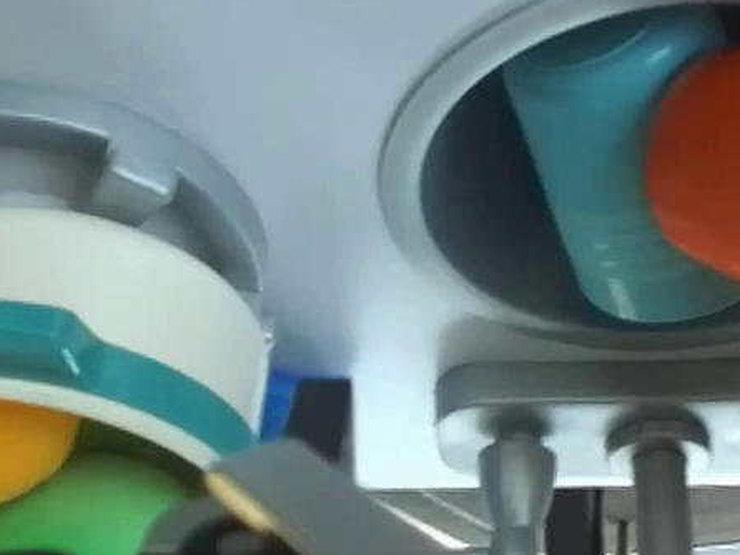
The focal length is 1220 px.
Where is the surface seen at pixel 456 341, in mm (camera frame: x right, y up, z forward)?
(30, -22, 414)

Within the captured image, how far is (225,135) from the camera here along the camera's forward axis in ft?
1.089

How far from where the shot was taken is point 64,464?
33.3 centimetres

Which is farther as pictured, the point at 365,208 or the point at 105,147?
the point at 365,208

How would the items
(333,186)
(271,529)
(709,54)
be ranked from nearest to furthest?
1. (271,529)
2. (709,54)
3. (333,186)

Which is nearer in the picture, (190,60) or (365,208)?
(190,60)

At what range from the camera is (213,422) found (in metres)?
0.308

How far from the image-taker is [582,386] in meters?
0.413

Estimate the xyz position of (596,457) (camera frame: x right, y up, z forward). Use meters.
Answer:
(0.081, -0.065, 0.434)

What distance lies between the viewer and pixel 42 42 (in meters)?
0.307

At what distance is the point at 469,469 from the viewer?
44.8 cm

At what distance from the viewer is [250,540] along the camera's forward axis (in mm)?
112

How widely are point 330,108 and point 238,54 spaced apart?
0.029m

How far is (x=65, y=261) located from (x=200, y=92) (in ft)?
0.181

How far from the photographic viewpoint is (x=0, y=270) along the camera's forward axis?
0.988 feet

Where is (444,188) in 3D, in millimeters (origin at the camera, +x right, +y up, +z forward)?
(22, 26, 350)

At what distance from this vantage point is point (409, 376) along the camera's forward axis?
0.434 m

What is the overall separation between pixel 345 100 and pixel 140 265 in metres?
0.067

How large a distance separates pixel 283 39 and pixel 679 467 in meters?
0.215

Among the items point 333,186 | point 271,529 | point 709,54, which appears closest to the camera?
point 271,529

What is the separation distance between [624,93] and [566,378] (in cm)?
13.3

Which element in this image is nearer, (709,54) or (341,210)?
(709,54)
